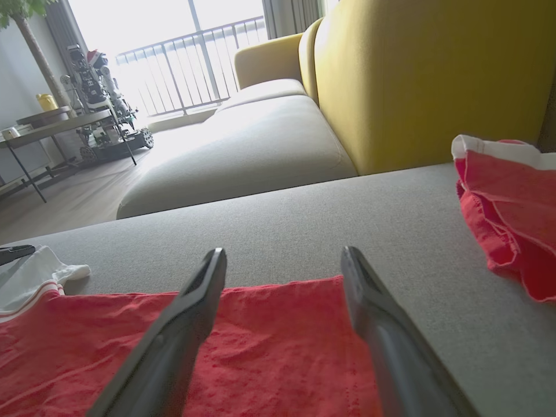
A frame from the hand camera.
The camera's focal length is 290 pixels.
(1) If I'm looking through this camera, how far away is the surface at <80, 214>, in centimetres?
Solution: 164.9
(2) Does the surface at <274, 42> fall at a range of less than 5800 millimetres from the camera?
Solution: Yes
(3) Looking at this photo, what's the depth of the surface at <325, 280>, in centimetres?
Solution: 21.1
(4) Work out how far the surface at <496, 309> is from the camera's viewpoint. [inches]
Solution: 7.0
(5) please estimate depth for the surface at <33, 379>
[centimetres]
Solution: 19.4
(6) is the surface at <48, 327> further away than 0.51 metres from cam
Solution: No
